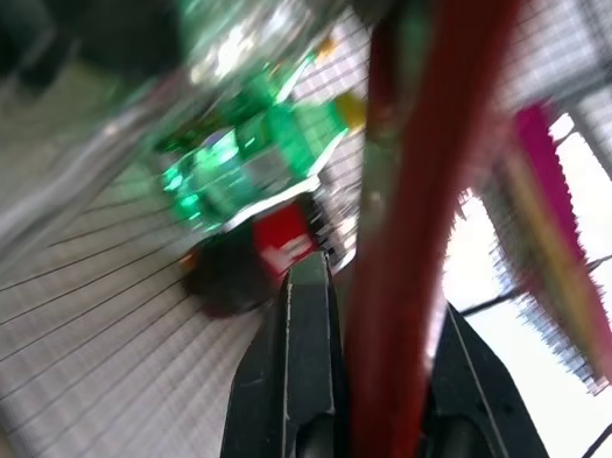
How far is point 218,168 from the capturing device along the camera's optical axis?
0.318 metres

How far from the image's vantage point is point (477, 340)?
0.239ft

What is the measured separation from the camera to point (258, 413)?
61 millimetres

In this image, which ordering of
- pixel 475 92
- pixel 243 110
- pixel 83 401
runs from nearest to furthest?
pixel 475 92 → pixel 83 401 → pixel 243 110

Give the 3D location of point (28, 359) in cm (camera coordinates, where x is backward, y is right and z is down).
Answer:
(-18.5, -11.3, 5.3)

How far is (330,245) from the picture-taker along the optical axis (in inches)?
11.20

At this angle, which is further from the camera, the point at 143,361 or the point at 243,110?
the point at 243,110

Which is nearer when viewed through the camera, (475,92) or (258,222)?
(475,92)

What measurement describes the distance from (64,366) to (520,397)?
196 mm

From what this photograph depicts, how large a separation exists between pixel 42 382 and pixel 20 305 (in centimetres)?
3.4

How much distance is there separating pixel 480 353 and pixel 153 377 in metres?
0.217

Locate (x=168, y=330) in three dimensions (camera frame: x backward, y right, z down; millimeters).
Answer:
(-278, -84, 62)

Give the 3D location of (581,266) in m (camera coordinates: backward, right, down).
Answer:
(-0.175, 0.104, 0.014)

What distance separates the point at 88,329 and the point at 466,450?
0.205 m

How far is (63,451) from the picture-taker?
0.181 meters

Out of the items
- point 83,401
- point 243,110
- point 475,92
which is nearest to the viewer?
point 475,92

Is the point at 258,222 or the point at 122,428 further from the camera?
the point at 258,222

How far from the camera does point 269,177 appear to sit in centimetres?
31.3

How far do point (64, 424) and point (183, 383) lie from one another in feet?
0.288

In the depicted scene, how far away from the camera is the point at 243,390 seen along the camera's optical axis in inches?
2.52

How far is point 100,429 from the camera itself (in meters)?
0.202

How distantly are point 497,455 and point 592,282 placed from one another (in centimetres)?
14.6

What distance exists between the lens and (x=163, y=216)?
1.073 ft
